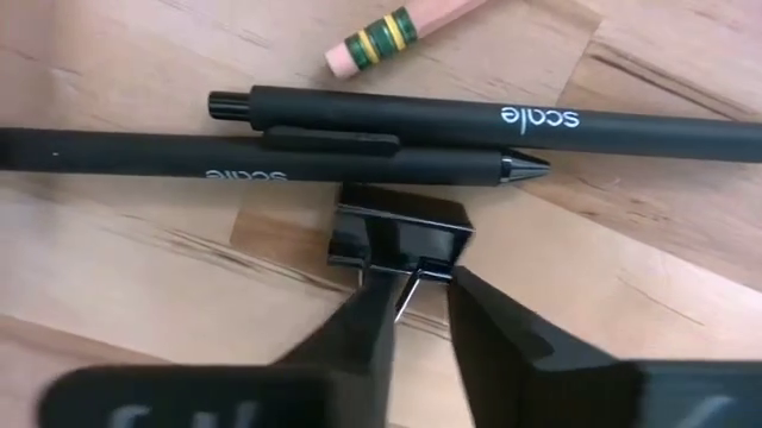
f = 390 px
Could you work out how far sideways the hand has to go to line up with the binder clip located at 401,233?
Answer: 0.7 centimetres left
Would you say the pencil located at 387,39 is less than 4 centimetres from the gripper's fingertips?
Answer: No
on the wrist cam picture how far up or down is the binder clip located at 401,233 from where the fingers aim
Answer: 1.8 centimetres up
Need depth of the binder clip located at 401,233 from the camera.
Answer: 9.5 centimetres
